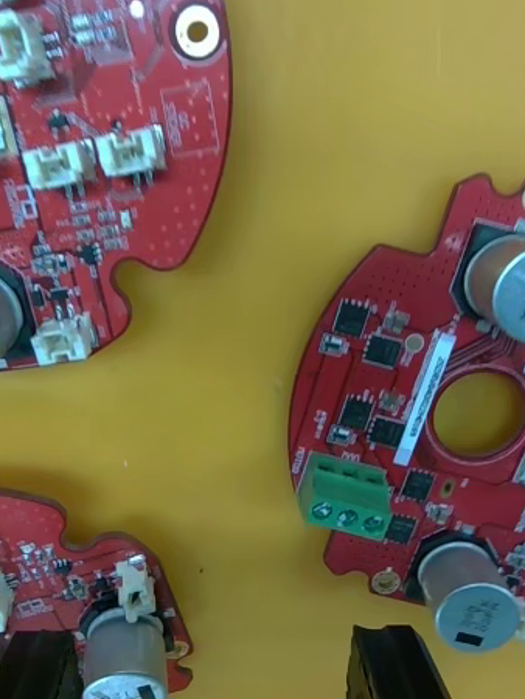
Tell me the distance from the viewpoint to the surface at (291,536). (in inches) 5.3 in
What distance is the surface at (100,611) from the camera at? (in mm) 119 mm
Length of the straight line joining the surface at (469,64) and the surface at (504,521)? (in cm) 9.0 cm
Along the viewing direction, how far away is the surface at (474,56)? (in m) 0.109 m
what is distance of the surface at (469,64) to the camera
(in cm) 10.9 cm
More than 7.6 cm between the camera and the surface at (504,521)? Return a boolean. True
